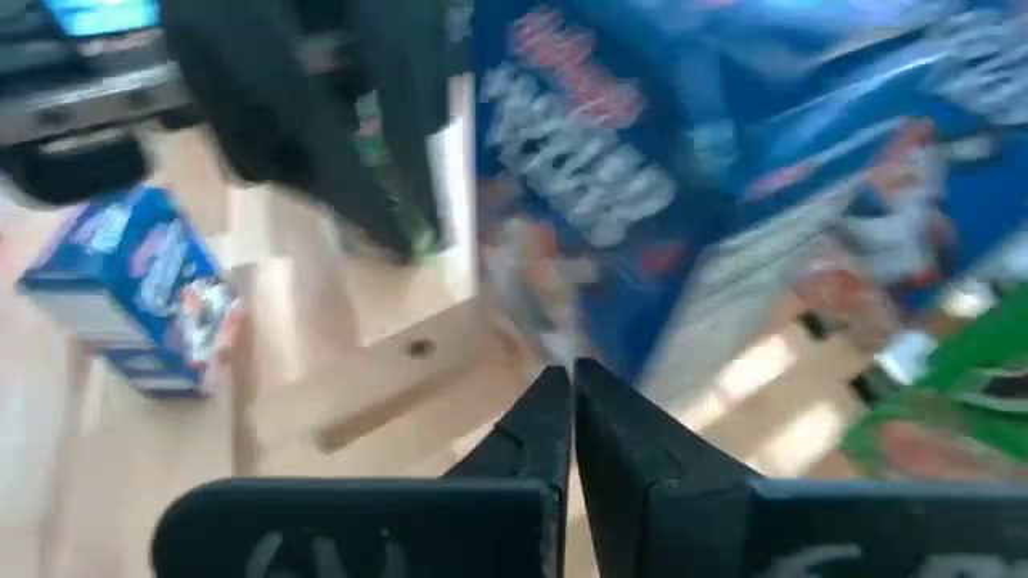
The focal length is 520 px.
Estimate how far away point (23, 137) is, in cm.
13.5
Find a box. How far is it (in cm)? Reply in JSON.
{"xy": [126, 280], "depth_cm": 25.8}
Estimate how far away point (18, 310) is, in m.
0.37
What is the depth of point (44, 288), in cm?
24.5
